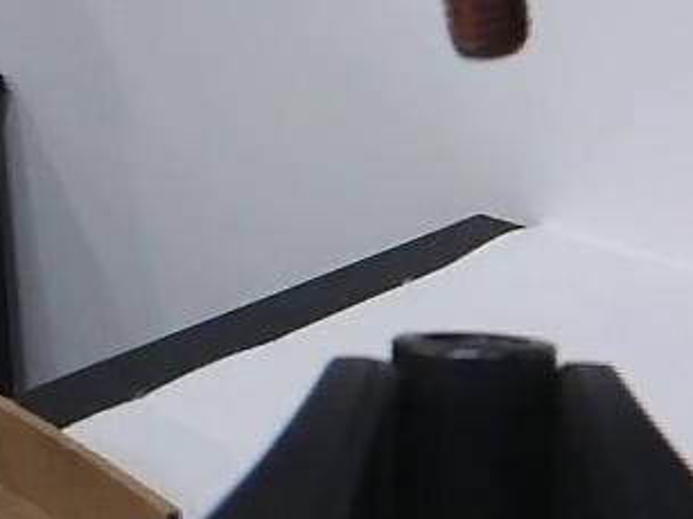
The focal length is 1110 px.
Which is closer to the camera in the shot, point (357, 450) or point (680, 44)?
point (357, 450)

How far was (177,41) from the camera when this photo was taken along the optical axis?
3.841ft

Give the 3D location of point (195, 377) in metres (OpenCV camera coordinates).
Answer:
(-0.087, 0.068, 0.672)

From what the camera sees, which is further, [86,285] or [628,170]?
[86,285]

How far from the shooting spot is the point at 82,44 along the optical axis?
1.293 m

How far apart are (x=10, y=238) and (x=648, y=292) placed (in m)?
0.988

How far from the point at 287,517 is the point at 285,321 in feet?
2.146

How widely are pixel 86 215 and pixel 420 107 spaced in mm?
571

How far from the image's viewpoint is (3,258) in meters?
1.515

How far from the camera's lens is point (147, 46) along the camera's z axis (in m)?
1.210

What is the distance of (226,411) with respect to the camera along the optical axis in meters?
0.632

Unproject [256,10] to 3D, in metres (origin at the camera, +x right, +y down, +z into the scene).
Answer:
(-0.088, -0.241, 1.073)

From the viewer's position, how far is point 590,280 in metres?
0.794

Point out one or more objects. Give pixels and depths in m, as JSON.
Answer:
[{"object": "cardboard box", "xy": [73, 481], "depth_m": 0.527}, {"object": "sleeve", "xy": [470, 515], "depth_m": 0.109}]

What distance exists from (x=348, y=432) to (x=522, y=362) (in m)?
0.020

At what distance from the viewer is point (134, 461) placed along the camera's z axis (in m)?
0.589

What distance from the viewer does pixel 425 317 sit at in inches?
29.23

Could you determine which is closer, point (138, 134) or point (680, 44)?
point (680, 44)
